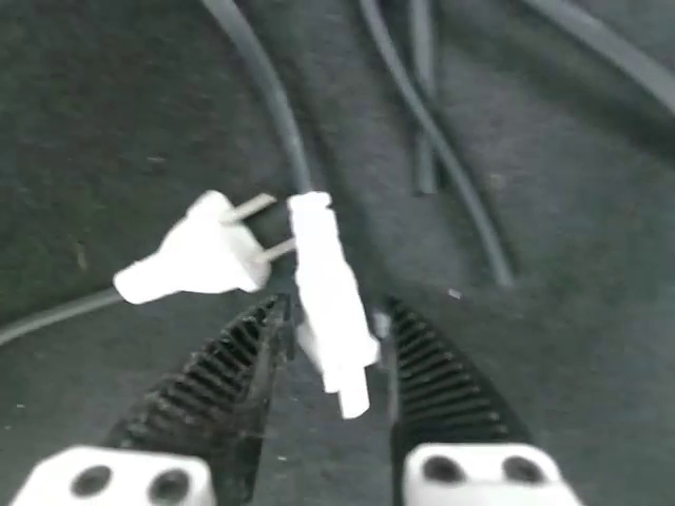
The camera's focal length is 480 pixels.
Input: Work out which of the surface at (208, 33) and the surface at (346, 432) is closer to the camera.
[1] the surface at (346, 432)
[2] the surface at (208, 33)
Output: 2
Input: Depth estimate for the white block near (328, 265), please.
[1] 112 mm
[2] 189 mm
Output: 1
Input: Give me the depth of the two-prong plug near (195, 258).
[1] 62 mm
[2] 115 mm
Output: 2
Input: What depth would a depth sensor at the camera report for the surface at (174, 45)?
[1] 172 mm
[2] 102 mm
[3] 292 mm
Output: 2
Input: In this image, is the surface at (132, 281) over 80 mm away from the camera?
[1] No
[2] Yes
Output: 2
Input: Next, the distance between the white block near (328, 265) and the two-prong plug near (195, 258).
[1] 32 mm
[2] 7 mm
[3] 15 mm
Output: 1
